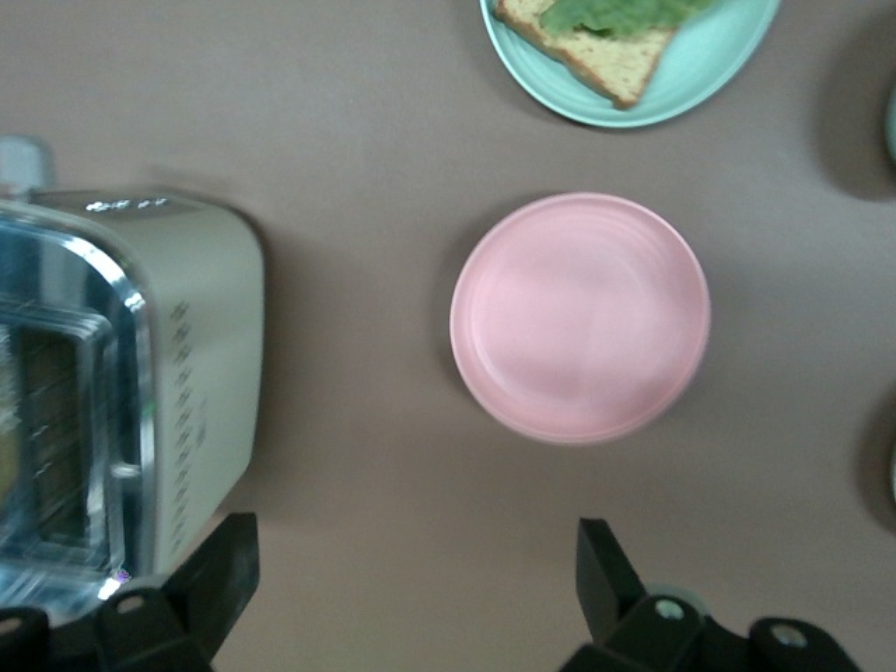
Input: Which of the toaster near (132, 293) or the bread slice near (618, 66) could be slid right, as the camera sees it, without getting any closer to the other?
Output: The bread slice
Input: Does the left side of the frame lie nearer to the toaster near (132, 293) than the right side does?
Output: Yes
